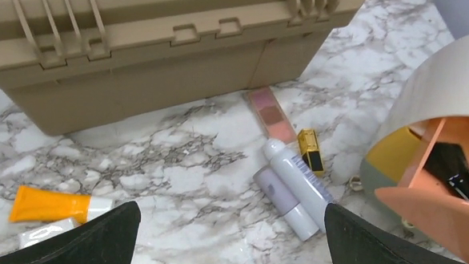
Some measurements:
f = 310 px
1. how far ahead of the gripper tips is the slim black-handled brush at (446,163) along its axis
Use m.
0.125
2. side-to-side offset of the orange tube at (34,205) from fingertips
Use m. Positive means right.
-0.253
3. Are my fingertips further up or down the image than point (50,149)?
down
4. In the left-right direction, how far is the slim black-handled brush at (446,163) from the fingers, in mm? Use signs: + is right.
209
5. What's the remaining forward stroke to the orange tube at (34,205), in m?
0.132
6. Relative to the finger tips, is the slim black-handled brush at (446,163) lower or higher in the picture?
higher
